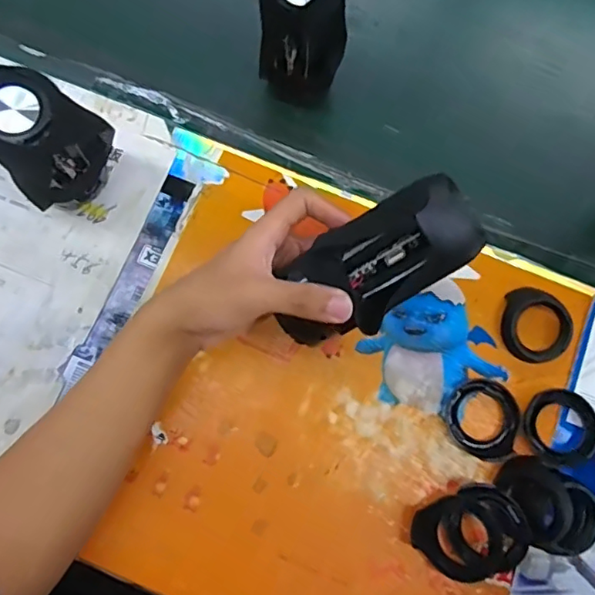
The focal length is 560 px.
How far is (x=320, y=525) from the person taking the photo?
462 millimetres

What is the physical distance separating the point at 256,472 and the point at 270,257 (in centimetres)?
18.8

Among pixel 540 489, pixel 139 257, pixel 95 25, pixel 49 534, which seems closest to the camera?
pixel 49 534

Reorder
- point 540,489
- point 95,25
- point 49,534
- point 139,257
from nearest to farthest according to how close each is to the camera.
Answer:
point 49,534
point 540,489
point 139,257
point 95,25

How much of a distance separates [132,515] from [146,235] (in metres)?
0.24

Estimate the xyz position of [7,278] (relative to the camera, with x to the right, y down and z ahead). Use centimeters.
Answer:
(-25.7, -1.7, 49.3)

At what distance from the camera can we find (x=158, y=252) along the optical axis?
503 mm

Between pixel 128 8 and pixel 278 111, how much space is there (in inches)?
11.69

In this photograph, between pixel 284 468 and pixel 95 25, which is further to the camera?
pixel 95 25

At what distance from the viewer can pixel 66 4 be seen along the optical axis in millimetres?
658

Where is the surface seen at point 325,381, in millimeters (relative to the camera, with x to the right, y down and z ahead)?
(24, 73, 486)

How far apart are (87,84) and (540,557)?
0.58 metres

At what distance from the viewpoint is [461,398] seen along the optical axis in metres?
0.48

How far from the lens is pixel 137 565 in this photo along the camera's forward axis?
44.6 cm

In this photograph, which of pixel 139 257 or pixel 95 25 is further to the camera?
pixel 95 25

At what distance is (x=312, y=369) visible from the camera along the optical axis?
1.600 feet

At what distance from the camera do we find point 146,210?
1.678 feet

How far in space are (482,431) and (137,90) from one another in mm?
444

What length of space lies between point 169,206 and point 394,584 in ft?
1.23

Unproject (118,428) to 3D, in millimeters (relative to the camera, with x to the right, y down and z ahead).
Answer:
(-129, 94, 403)

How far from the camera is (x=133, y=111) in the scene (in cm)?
53.0

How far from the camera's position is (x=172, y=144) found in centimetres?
52.4
